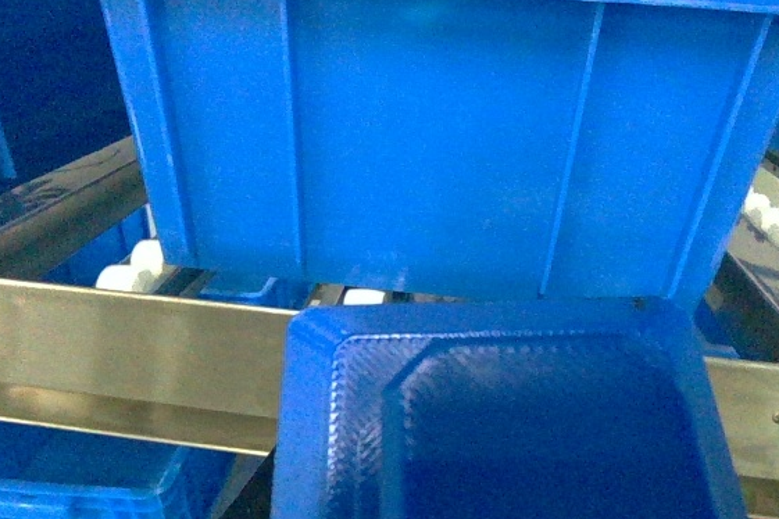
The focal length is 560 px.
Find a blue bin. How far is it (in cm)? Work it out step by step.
Pixel: (464, 124)
Opposite edges: (127, 107), (768, 140)
Size in pixels = √((768 - 127)² + (140 - 107)²) = 642 px
Actual size ≈ 29.6 cm
Depth = focal length × actual size / size in pixels = 560 × 29.6 / 642 = 25.8 cm
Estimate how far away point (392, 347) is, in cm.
7.6
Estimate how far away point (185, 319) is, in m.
0.288
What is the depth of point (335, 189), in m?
0.280
